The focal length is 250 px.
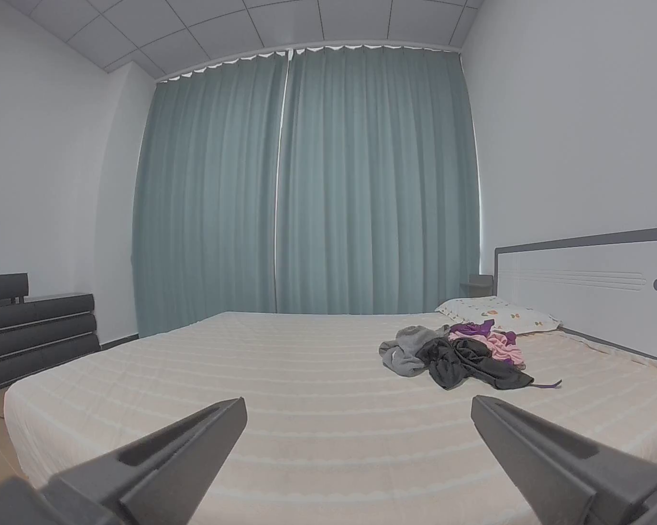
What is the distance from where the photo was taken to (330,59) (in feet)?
6.719

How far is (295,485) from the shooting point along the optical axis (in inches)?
11.24

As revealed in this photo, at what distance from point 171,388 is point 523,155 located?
6.603ft

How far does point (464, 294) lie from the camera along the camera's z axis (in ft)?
6.189

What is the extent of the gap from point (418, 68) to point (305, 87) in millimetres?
1080

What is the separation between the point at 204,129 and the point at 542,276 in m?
2.958

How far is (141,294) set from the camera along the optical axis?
7.406 feet

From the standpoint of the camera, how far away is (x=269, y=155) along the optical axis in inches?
82.02

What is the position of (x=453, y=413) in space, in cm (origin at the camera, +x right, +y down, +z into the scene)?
(26.6, 32.7, 43.5)

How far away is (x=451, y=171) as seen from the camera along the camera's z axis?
74.59 inches

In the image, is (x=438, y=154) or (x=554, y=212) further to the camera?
(x=438, y=154)

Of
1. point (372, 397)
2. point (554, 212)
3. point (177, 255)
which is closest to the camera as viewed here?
point (372, 397)

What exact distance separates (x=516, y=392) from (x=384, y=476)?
1.400 feet

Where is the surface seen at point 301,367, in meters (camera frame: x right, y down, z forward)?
(-0.091, 0.331, 0.750)

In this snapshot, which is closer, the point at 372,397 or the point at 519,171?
the point at 372,397

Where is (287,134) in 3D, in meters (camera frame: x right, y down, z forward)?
(-0.375, -1.121, 2.067)

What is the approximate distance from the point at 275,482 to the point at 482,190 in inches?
87.83

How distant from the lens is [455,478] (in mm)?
259

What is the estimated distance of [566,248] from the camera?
85.0cm

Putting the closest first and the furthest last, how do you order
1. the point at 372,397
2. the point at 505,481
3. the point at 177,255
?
1. the point at 505,481
2. the point at 372,397
3. the point at 177,255

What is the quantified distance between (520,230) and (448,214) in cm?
68.8

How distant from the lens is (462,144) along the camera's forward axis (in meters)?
1.881

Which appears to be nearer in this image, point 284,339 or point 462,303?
point 284,339
